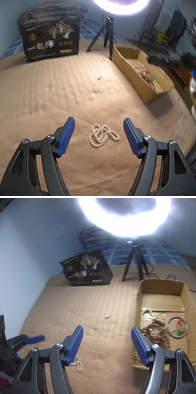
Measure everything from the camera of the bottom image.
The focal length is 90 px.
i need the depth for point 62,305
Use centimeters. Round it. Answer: Point 62,305 sits about 43 cm away.
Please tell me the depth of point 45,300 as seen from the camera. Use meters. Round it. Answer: It's about 0.52 m away.
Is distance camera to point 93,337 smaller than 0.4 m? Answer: yes
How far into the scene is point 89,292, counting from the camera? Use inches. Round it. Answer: Roughly 17 in.
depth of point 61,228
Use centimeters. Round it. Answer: The camera is 71 cm from point 61,228.
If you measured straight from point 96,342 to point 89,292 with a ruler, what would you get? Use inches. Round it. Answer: It comes to 9 in.
